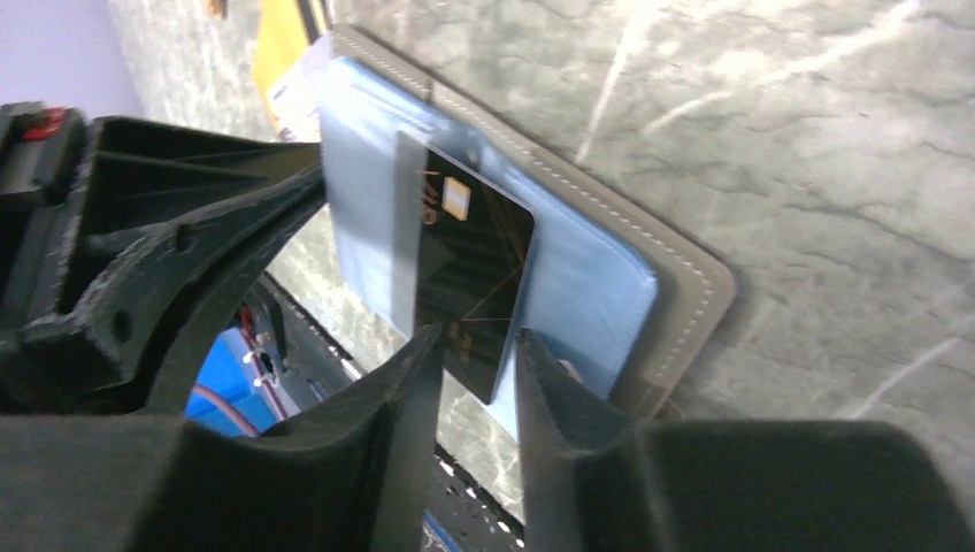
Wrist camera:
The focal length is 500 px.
fingertips—the black VIP card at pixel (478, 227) distance?
Answer: 0.033 m
How far across, left or right, is the card holder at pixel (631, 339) from the jaws?
Answer: 0.037 m right
